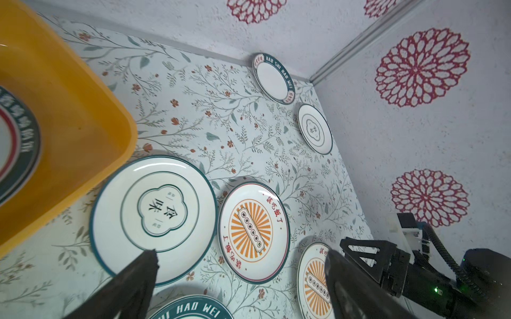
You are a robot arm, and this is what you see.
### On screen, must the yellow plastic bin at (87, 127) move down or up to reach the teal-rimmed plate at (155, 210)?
Down

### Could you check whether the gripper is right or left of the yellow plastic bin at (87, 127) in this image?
Right

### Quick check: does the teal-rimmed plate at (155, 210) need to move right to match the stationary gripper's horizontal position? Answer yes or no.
Yes

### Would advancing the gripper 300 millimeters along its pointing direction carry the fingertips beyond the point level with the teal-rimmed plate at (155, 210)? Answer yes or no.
Yes

